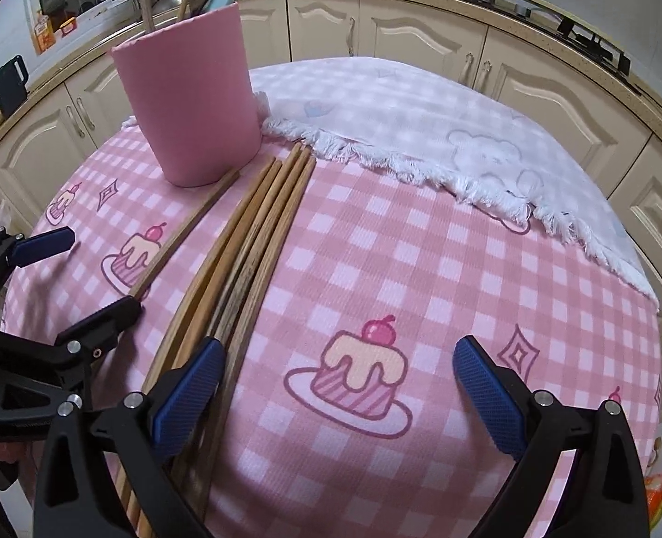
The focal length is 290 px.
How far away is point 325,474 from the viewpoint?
0.093 m

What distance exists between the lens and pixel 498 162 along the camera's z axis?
0.176 metres

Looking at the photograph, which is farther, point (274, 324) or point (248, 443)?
point (274, 324)

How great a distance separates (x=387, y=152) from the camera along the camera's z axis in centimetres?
17.6

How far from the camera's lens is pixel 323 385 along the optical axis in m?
0.113

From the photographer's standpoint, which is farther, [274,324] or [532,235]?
[532,235]

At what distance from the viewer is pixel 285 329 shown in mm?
126

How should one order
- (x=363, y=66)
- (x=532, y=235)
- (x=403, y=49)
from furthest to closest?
(x=403, y=49) > (x=363, y=66) > (x=532, y=235)

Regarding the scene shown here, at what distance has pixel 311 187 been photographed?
168mm

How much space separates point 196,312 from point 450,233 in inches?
5.49

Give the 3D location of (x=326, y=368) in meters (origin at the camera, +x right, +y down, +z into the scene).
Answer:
(-0.002, 0.042, 0.116)

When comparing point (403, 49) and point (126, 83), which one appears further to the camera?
point (403, 49)

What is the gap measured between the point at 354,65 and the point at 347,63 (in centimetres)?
1.1

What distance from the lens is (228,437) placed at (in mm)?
101

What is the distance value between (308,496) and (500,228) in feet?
0.567

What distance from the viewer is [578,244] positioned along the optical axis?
0.142 metres

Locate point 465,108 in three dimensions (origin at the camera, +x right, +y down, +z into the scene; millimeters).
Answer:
(126, -151, 217)

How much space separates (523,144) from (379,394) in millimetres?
233

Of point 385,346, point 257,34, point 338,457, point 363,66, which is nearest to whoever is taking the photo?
point 338,457

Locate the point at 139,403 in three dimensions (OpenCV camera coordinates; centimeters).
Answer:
(-5.7, 4.0, 6.4)

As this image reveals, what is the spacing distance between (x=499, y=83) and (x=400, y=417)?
675 millimetres

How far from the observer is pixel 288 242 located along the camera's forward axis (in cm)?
14.9

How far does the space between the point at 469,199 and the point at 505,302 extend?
0.068 m
